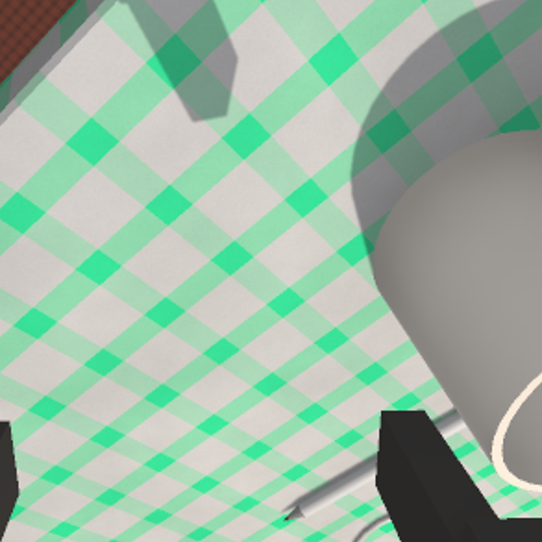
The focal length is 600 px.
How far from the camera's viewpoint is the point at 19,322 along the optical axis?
206 millimetres

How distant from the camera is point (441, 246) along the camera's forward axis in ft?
0.654

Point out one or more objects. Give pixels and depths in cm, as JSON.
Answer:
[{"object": "pen", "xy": [361, 476], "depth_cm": 32.2}, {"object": "mug", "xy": [541, 289], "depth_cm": 17.0}]

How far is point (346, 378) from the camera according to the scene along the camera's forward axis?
0.911ft

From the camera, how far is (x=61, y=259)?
7.68 inches

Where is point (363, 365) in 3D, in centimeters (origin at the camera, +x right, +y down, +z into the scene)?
(3.9, 4.1, 27.5)

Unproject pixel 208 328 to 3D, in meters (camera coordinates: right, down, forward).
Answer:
(-0.025, 0.022, 0.234)

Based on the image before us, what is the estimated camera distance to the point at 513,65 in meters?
0.199

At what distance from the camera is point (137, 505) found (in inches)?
11.74

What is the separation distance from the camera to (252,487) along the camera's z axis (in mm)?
314

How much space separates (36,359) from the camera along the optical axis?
219mm
